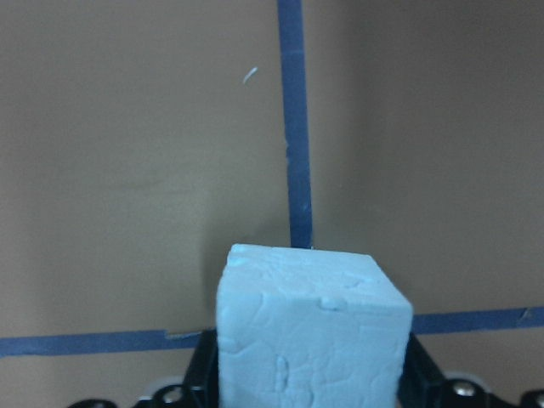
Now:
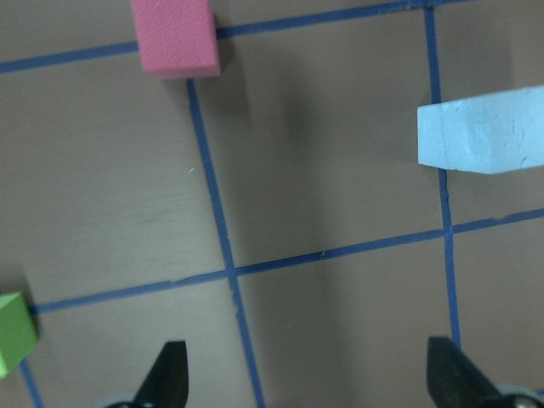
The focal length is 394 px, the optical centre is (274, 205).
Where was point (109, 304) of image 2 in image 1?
[30, 359]
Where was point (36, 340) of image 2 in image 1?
out of view
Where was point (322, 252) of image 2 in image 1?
[524, 309]
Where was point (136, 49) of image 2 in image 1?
out of view
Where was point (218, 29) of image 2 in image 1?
out of view
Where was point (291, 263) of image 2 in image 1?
[450, 323]
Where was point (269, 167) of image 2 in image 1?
[439, 87]
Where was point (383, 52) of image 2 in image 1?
out of view
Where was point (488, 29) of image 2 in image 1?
out of view
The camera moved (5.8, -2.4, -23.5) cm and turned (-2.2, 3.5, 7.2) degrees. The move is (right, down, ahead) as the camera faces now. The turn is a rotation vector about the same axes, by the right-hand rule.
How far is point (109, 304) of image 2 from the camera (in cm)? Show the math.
In image 1: (30, 359)
Lens distortion: small
With the camera's turn undone = (30, 359) rotated by (2.2, -3.5, -7.2) degrees = (21, 379)
Disparity in x = 21 - 109 = -88 px
Pixels from centre = 21 - 274 = -253 px
Depth = (focal length * move right - pixels from centre * move ahead) / disparity = (394 * 5.8 - (-253) * (-23.5)) / (-88) = (2285.2 - 5945.5) / (-88) = -3660.3 / (-88) = 41.6 cm
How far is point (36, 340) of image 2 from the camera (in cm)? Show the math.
In image 1: out of view, so can't triangulate
Depth by eye: about 41.9 cm
